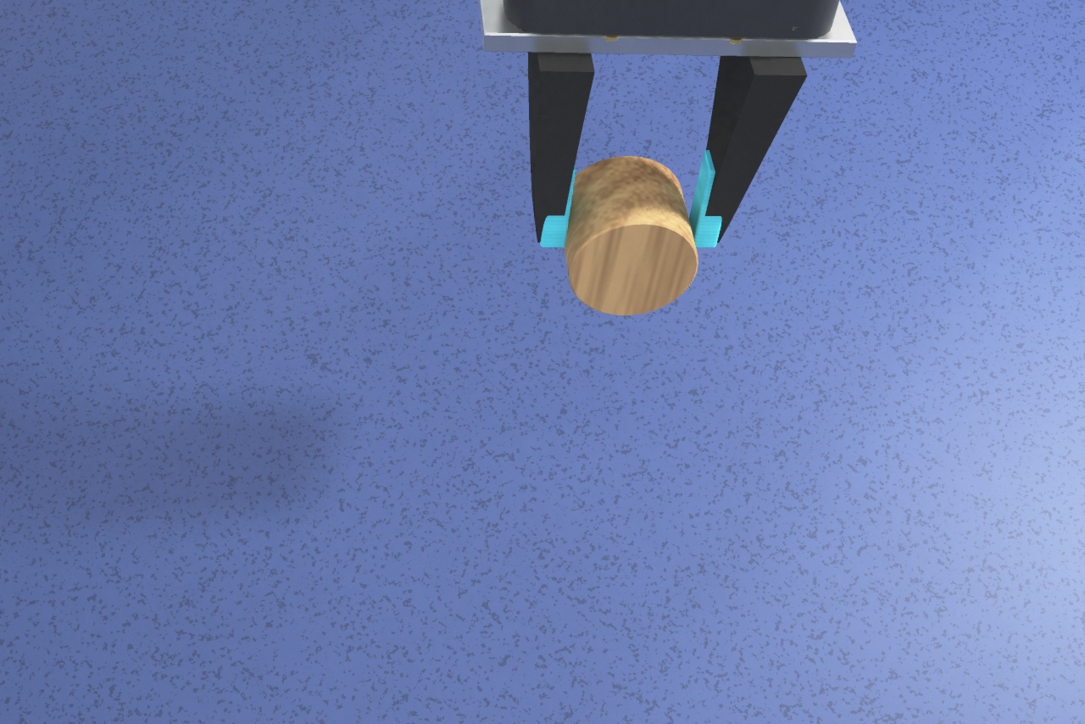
How far away does the cylinder at x=629, y=236 sit from the point where this was shot in mm? Roughly is fine.
430 mm
I need the actual distance from the cylinder at x=629, y=236 to the spot at pixel x=216, y=292, not the on-screen one. Use mm. Roughly is fine.
205 mm
Need to know how much deeper the spot at pixel x=216, y=292 is than the spot at pixel x=719, y=77. Use mm. Roughly is fine.
141 mm
Depth reading at the spot at pixel x=98, y=42 in mm? Roughly is fine.
626 mm
